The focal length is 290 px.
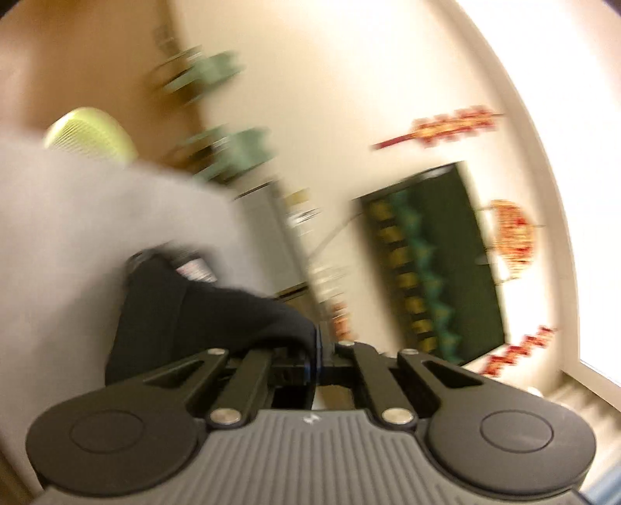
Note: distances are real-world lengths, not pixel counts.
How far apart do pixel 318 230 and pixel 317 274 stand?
36.6 centimetres

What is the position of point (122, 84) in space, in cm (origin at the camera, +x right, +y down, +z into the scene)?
(-95.7, -92.3, 102.6)

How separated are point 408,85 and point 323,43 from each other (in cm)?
75.3

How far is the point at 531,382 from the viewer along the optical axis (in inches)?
81.97

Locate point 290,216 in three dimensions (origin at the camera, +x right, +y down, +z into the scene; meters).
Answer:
(-0.123, -0.292, 1.697)

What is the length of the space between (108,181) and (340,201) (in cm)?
182.3

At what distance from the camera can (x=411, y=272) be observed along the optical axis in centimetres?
190.9

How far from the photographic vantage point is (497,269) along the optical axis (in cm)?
199.3

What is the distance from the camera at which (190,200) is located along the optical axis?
0.448 m

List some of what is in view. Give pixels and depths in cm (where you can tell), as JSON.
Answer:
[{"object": "grey desk", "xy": [77, 213], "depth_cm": 19.9}, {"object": "black garment", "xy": [202, 311]}, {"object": "dark wall hanging", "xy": [439, 263], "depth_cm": 188.9}]

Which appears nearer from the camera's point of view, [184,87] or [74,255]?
[74,255]

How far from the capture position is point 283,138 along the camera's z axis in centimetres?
195.1

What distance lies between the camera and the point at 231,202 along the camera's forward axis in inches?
26.52

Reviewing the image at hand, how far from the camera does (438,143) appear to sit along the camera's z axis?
191.3 centimetres

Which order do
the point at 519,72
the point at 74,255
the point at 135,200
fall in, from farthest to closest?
the point at 519,72
the point at 135,200
the point at 74,255

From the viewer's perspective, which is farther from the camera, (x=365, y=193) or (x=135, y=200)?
(x=365, y=193)

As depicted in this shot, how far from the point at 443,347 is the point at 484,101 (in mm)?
2030

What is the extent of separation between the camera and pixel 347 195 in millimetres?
1981
